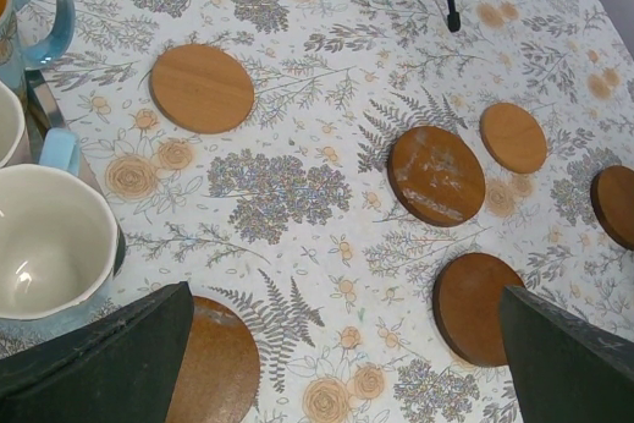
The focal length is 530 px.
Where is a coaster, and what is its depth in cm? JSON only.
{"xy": [436, 175], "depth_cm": 52.8}
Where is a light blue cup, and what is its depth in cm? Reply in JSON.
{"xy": [22, 243], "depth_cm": 30.5}
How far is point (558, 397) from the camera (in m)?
0.107
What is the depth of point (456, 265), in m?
0.501
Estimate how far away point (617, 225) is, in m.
0.615
